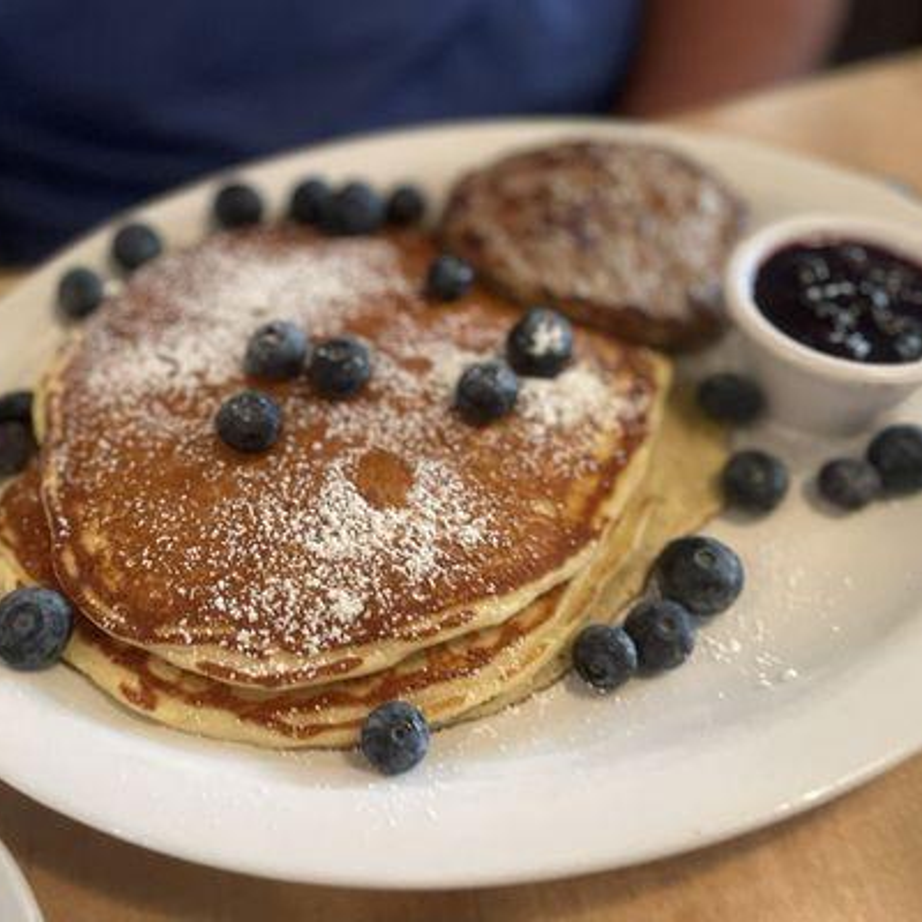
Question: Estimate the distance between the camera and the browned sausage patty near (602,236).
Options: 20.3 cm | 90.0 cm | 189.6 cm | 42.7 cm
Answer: 42.7 cm

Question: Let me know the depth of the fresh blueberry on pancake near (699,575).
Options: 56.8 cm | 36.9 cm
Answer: 36.9 cm

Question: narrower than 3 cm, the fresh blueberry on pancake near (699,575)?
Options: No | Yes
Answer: Yes

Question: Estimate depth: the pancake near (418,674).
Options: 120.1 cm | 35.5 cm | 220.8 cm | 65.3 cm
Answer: 35.5 cm

